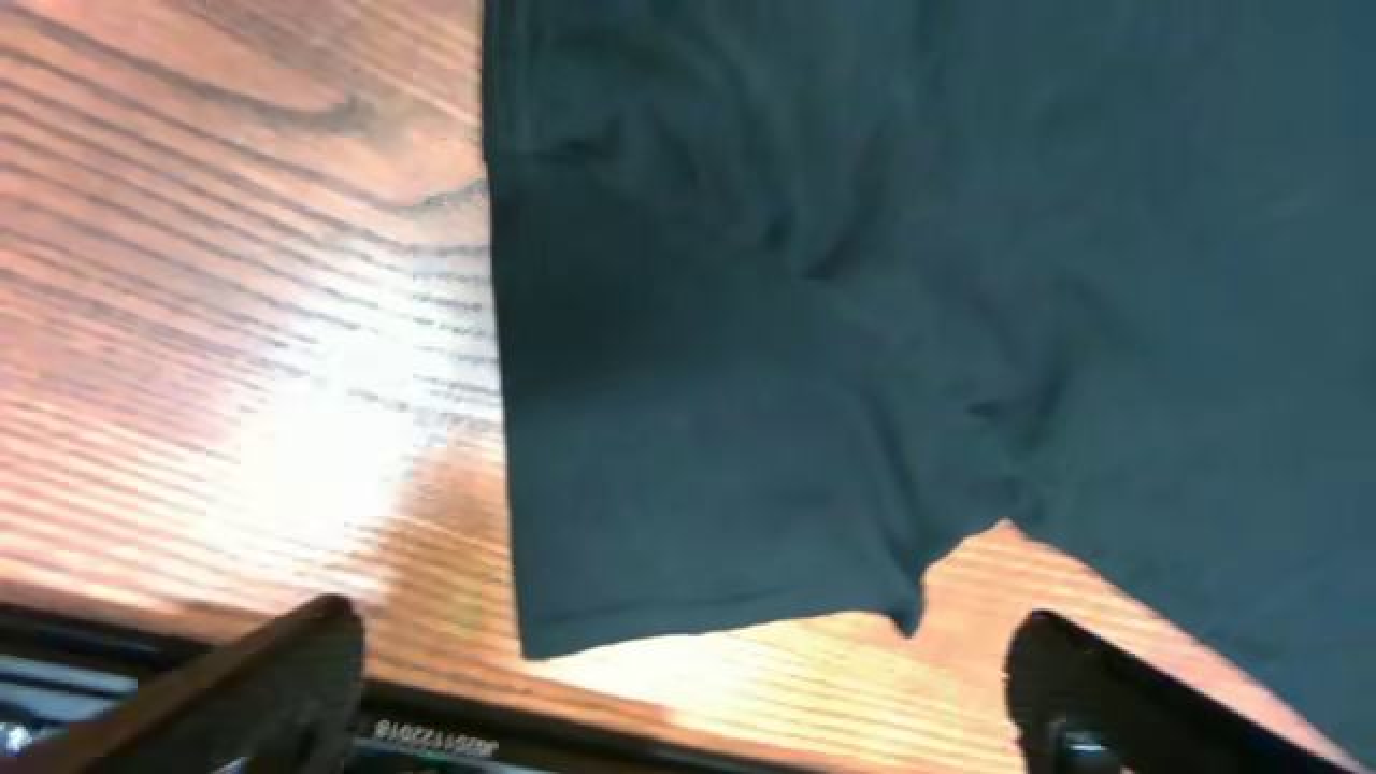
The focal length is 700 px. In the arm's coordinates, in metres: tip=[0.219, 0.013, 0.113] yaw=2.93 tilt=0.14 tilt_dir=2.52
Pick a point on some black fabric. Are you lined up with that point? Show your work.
Black fabric: at (934, 250)
Spot straight below the gripper: (632, 294)
Gap right in the picture ≈ 0.090 m
Gap up in the picture ≈ 0.010 m
Picture right, in the arm's axes = (cos(yaw), sin(yaw)) = (cos(2.93), sin(2.93)) = (-0.978, 0.210)
Picture up, in the arm's axes = (-sin(yaw), cos(yaw)) = (-0.210, -0.978)
Move = gap right * picture right + gap up * picture up = 0.090 * (-0.978, 0.210) + 0.010 * (-0.210, -0.978) = (-0.090, 0.009) m
New position = tip + move = (0.219, 0.013) + (-0.090, 0.009) = (0.129, 0.022) m
Distance to move = sqrt((-0.090)^2 + 0.009^2) = 0.090 m
Lined up (within 0.02 m)? 0.090 >= 0.02, so no
